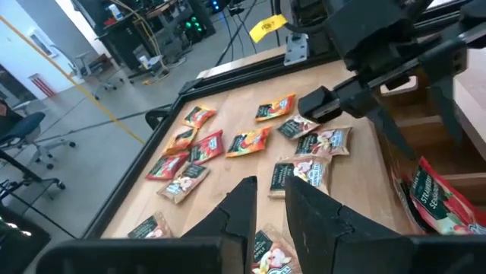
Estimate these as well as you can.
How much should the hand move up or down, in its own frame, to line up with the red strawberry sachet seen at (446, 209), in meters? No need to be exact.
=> It's 0.05m down.
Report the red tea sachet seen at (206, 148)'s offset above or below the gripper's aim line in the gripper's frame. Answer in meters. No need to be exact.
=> It's 0.11m down in the gripper's frame.
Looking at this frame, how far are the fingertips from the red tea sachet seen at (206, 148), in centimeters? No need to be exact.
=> roughly 34cm
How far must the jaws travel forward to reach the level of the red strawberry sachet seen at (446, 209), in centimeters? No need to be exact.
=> Around 5cm forward.
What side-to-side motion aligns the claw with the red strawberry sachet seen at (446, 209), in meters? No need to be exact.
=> 0.13m right, approximately.
